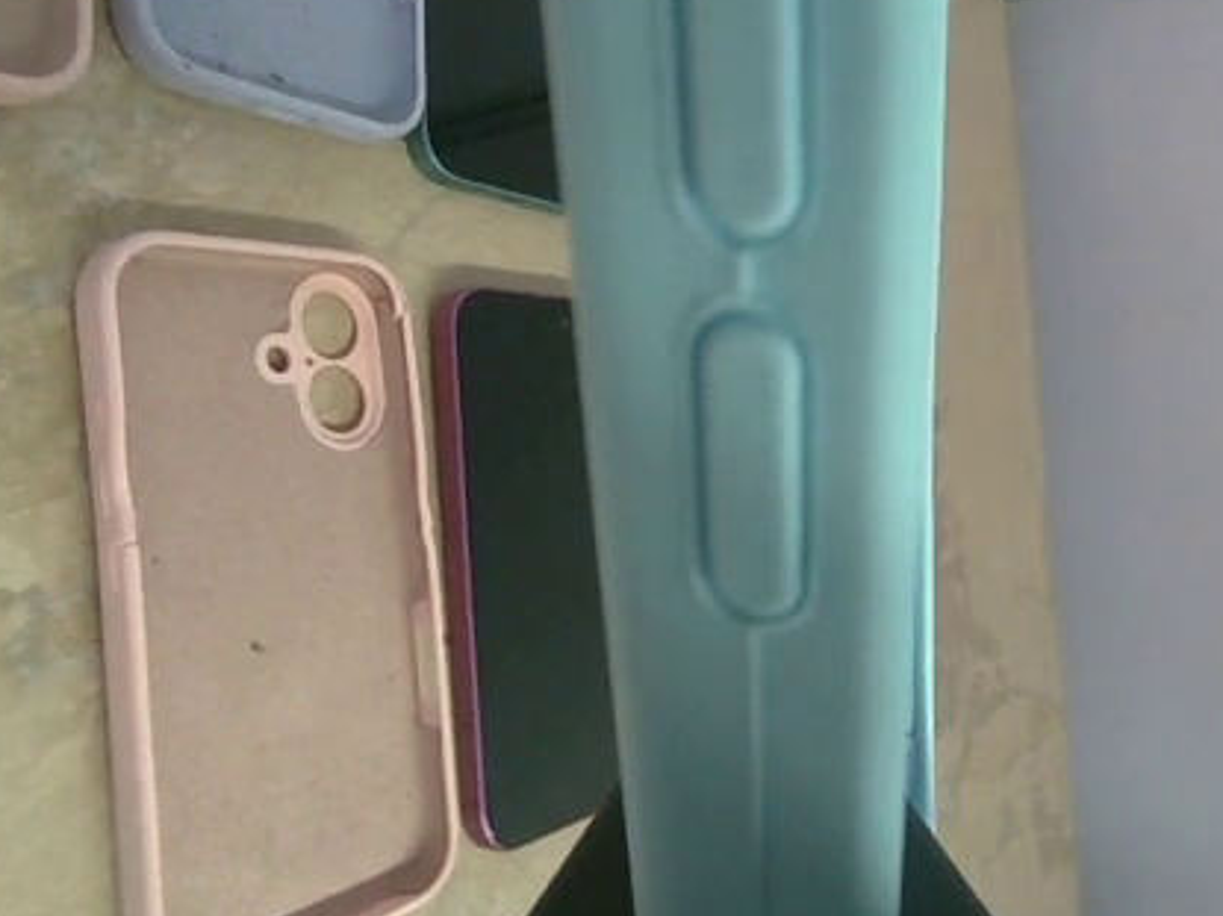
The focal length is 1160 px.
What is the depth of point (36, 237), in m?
0.216
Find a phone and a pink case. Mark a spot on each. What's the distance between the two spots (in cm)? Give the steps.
Phone: pixel (517, 499), depth ≈ 30.7 cm
Pink case: pixel (281, 740), depth ≈ 24.4 cm
Gap across the image ≈ 6.0 cm
Depth gap = 30.7 − 24.4 = 6.3 cm
Straight-line distance = √(gap across the image² + depth gap²) = √(6.0² + 6.3²) = 8.7 cm
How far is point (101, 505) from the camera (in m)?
0.217
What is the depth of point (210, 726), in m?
0.231
